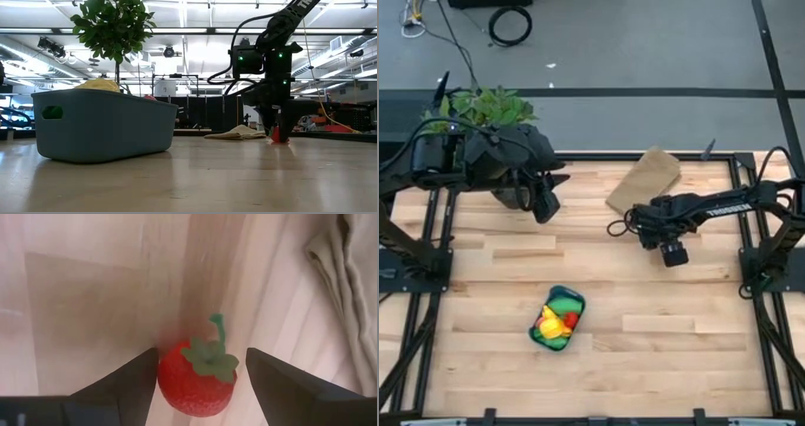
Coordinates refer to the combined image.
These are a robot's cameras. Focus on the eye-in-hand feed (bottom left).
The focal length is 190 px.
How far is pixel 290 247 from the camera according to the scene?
0.104 metres

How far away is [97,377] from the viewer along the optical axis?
0.108 metres

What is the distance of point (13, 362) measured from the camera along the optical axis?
94mm

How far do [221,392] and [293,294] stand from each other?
7.4 centimetres

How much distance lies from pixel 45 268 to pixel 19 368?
5.4 centimetres

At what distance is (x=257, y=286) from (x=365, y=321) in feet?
0.264

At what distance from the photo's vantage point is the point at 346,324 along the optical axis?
12.9 centimetres

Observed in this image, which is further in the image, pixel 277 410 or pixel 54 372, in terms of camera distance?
pixel 54 372

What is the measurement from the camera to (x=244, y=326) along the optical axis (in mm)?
119

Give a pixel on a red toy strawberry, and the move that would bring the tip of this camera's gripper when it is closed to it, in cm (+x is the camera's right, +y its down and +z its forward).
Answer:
(196,378), offset (-0.6, 0.9, -1.9)

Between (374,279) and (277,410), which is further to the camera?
(374,279)

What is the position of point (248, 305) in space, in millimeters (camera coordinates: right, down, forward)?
(37, -9, 113)

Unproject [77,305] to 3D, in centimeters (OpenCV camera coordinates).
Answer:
(-5.2, -0.7, 9.1)

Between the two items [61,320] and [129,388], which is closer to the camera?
[129,388]

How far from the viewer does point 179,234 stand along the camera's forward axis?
8.9 centimetres

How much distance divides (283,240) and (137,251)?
0.077m

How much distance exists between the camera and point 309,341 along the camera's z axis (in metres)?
0.138

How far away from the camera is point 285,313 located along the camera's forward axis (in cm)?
12.1
